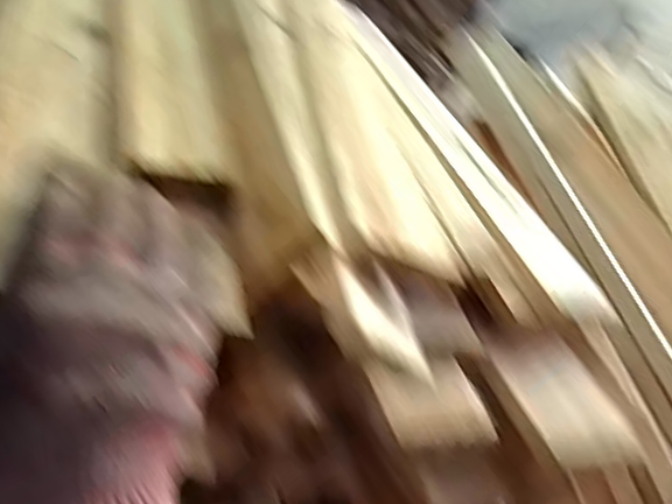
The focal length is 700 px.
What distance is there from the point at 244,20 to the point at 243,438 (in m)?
0.303

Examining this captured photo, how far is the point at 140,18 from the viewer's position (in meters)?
0.517

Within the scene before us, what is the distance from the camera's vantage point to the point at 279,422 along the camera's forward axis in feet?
1.273

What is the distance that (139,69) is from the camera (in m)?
0.467

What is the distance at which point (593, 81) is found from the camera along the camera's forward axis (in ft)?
2.654

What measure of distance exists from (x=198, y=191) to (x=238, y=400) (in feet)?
0.378

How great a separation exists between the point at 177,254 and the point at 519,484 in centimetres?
27.9

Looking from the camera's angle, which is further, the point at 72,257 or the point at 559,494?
the point at 559,494

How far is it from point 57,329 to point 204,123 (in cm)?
20.5

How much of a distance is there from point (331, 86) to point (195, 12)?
0.396 feet

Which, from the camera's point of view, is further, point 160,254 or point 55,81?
point 55,81

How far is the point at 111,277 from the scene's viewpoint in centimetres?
28.4

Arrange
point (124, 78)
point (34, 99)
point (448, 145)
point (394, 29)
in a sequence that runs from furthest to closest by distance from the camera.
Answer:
point (394, 29)
point (448, 145)
point (124, 78)
point (34, 99)

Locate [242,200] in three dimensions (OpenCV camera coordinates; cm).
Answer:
(-5.4, -3.0, 39.5)

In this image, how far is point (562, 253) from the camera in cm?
51.7

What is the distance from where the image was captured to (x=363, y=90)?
56.0 cm

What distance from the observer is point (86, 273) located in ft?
0.918

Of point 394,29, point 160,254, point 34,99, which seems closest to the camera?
point 160,254

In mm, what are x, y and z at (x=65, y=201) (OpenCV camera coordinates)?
(-119, -22, 297)

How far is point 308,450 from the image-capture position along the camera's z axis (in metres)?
0.397

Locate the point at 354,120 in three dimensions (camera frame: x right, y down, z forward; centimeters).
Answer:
(1.2, -9.4, 50.0)

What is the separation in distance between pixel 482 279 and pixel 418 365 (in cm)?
10.1

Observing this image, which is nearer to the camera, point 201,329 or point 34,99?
point 201,329
